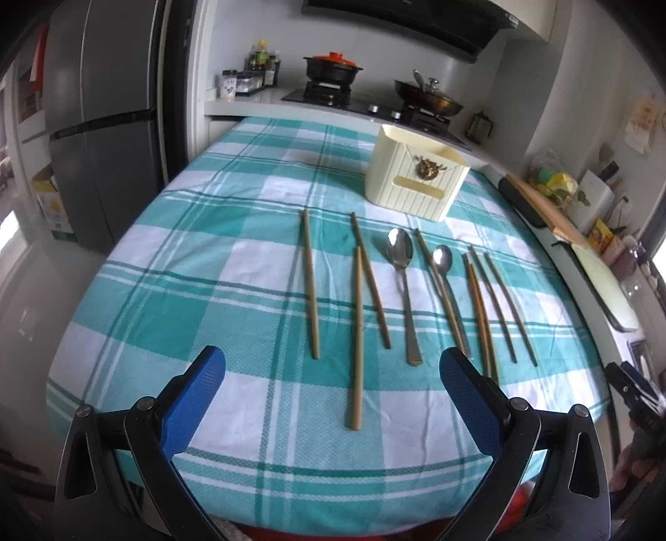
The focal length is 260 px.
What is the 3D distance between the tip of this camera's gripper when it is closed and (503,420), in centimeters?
9.2

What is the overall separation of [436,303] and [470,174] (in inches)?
27.32

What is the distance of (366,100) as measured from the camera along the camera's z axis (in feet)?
3.49

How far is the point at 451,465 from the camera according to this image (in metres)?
0.17

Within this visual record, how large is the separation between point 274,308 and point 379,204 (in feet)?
0.92

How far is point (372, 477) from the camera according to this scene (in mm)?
158

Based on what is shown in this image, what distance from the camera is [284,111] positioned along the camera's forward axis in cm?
68.6

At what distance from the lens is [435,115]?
0.89 metres

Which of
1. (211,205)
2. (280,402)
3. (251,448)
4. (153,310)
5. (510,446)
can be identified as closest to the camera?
(510,446)

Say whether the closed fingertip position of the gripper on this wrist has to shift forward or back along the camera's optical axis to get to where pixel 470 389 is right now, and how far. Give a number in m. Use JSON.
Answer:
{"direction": "back", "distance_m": 0.053}

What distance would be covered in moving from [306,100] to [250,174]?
0.55 m

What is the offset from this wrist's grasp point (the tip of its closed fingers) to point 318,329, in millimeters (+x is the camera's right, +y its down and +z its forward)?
(-12, 18, 117)

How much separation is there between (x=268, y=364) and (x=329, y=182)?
1.180 ft

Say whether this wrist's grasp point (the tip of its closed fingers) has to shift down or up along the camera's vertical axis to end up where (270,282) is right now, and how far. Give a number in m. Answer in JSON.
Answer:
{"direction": "up", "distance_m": 0.027}

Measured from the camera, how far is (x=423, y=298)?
30.8 cm

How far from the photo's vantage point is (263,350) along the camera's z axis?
0.22 meters

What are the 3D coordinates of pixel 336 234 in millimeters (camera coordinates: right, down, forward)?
(8, -58, 361)

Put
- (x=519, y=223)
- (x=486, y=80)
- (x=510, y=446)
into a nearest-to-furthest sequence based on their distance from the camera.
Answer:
(x=510, y=446) → (x=519, y=223) → (x=486, y=80)

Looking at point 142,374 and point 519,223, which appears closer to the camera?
point 142,374

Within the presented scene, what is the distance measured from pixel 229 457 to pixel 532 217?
0.81m

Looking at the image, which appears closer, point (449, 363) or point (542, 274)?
point (449, 363)

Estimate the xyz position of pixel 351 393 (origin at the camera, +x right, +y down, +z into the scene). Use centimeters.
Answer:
(1.8, 10.4, 21.1)

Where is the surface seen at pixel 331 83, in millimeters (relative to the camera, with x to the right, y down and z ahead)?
(1, -769, 823)

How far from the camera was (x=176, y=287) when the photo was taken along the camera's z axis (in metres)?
0.25

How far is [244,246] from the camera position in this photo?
0.31 metres

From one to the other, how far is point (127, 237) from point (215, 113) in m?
0.64

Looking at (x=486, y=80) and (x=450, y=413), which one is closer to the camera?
(x=450, y=413)
